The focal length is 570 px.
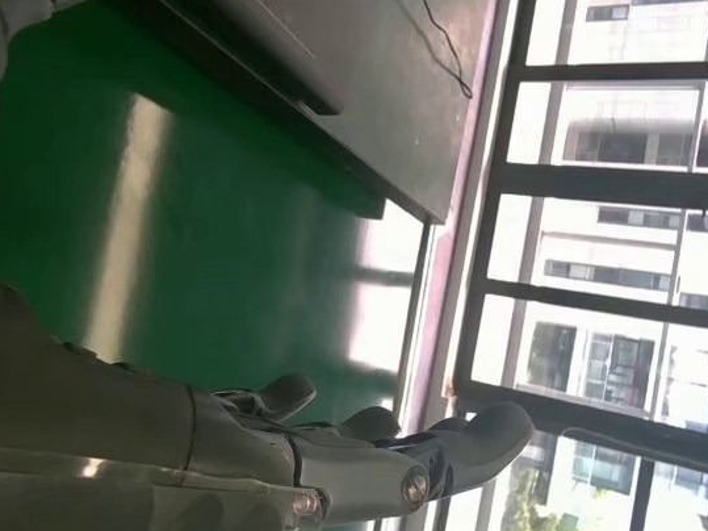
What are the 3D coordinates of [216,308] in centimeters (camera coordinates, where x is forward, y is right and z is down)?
(51.5, -12.4, 3.9)

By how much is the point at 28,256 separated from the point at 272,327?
0.268 meters

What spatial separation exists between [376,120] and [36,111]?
334 millimetres

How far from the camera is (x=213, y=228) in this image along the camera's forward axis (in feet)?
1.644

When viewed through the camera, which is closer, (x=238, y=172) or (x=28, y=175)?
(x=28, y=175)

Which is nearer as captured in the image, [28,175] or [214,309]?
[28,175]

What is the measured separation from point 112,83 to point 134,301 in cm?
15.8

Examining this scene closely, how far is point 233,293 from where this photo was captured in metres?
0.534

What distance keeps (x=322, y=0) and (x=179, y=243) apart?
22.3 centimetres

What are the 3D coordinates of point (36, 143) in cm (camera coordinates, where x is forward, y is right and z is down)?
(35.8, -19.7, -7.5)

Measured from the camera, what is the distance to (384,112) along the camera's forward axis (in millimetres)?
610

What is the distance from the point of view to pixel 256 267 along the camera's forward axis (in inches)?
21.90

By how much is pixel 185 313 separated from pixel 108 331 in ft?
0.248

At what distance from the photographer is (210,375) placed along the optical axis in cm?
51.9

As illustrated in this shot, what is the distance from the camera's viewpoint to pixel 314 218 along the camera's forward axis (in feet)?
2.063

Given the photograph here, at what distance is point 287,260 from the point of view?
596mm

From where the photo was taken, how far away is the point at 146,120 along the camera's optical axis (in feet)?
1.398

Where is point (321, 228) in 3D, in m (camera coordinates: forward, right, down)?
(0.642, -0.036, -0.042)

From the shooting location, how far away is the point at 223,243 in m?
0.514

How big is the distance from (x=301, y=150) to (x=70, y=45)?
0.845ft
